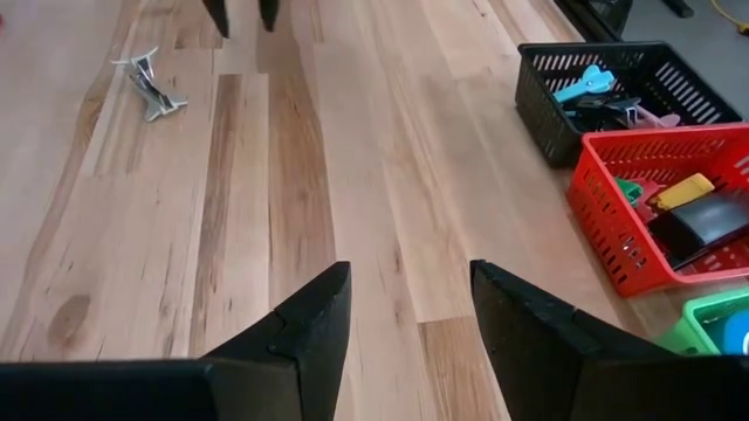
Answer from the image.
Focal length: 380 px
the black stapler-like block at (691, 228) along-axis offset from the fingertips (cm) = 10
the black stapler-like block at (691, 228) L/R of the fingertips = right
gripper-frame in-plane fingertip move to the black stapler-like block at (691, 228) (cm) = right by 17 / down by 3
